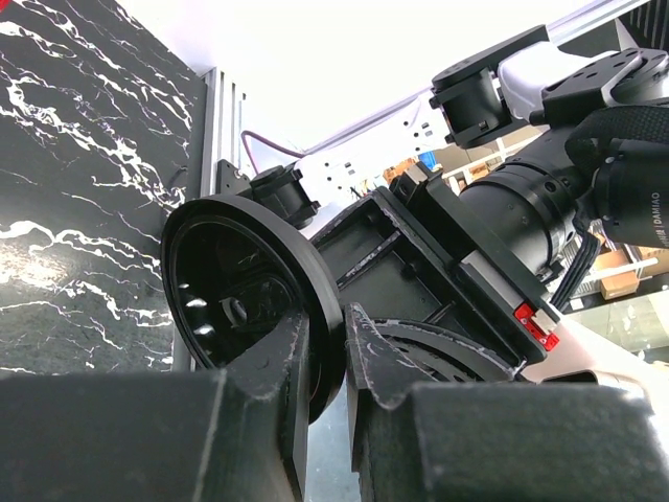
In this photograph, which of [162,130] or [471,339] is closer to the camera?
[471,339]

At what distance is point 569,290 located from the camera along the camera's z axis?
0.18 m

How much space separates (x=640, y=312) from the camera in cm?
336.1

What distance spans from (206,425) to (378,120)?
92.9 cm

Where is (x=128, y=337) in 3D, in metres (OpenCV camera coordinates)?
(-0.214, 0.085, 0.416)

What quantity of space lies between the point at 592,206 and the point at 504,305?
77 millimetres

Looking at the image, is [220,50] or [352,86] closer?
[220,50]

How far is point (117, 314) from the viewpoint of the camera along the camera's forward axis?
414 mm

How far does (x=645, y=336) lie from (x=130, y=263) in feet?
13.25

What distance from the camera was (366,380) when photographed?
0.08 metres

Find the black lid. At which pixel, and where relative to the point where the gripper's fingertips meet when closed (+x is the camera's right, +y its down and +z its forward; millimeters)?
(246, 303), offset (-36, 2, 24)

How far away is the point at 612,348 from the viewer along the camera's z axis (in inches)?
6.53

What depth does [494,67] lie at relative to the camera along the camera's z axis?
0.45 meters

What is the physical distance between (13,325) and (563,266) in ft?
1.32

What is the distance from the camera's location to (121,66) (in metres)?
0.54

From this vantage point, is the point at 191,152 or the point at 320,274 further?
the point at 191,152

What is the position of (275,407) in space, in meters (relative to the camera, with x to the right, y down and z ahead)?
(-0.009, 0.023, 0.062)

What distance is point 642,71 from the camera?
0.22 meters
